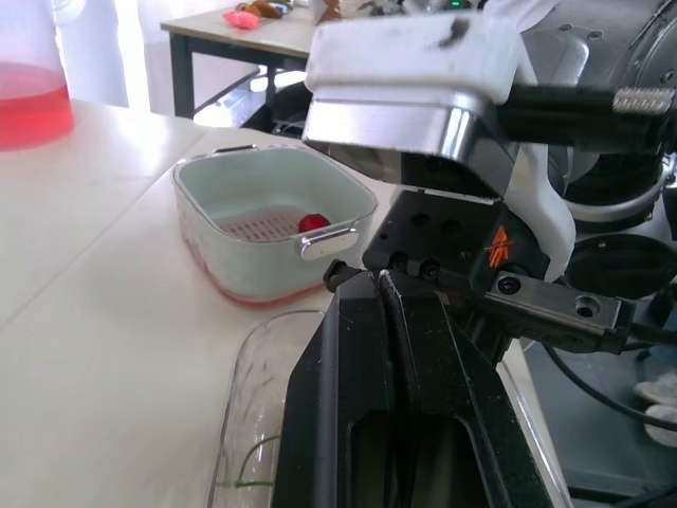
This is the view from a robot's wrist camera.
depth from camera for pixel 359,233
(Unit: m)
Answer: ~0.337 meters
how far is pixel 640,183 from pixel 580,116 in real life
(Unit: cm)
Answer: ~19.1 centimeters
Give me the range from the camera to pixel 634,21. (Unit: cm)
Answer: ~15.5 centimeters
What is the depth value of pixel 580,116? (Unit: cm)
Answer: ~7.3 centimeters
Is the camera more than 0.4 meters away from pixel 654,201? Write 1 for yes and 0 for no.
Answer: 0
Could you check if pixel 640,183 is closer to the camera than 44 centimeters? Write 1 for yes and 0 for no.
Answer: 1
